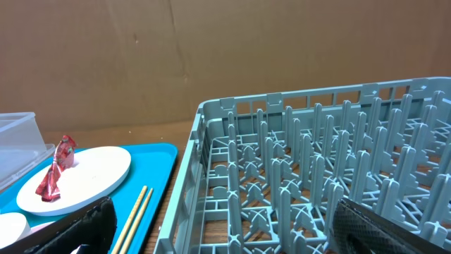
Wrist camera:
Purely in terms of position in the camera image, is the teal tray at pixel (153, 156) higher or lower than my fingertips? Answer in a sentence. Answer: The teal tray at pixel (153, 156) is higher in the camera image.
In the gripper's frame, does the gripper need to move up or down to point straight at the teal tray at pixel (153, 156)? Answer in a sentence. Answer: In the gripper frame, the vertical direction toward the teal tray at pixel (153, 156) is down.
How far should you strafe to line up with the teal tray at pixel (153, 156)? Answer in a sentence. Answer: Laterally, the teal tray at pixel (153, 156) lies away from the gripper tips by 151 millimeters left.
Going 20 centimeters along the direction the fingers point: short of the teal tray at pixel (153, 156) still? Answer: yes
